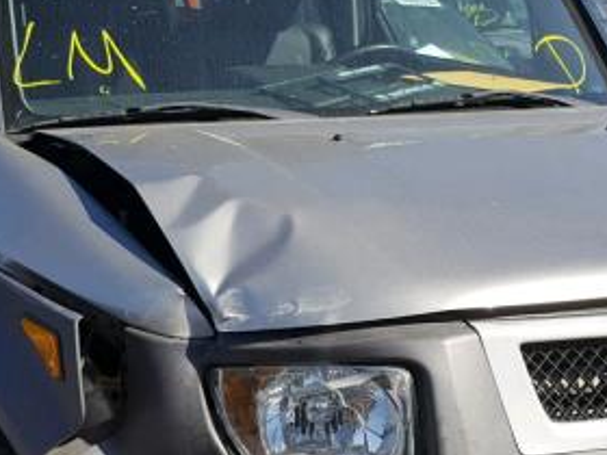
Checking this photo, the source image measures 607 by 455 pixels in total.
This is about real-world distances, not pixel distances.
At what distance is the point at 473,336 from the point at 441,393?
4.4 inches

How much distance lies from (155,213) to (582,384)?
81cm

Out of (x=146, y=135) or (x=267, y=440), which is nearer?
(x=267, y=440)

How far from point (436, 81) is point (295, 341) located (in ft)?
4.93

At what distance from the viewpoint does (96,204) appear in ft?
9.77

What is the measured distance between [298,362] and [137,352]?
0.28 metres

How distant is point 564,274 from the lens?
2.66 m

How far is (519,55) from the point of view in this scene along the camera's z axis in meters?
4.10

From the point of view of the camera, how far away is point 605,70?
4160mm

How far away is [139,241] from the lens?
9.29ft

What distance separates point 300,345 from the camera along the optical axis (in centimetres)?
254

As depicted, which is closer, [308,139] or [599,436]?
[599,436]

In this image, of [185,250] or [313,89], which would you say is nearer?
[185,250]

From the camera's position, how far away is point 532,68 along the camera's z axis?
13.4 ft

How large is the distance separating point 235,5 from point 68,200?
40.5 inches

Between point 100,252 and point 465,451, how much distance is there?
754mm

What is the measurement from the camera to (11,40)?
3.57 meters

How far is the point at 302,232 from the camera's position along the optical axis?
274 centimetres

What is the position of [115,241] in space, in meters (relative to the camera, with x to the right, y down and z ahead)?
(-0.34, 0.03, 2.82)

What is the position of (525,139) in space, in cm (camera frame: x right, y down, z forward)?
(48, -19, 339)

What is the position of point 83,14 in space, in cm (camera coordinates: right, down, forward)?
(-51, -50, 368)
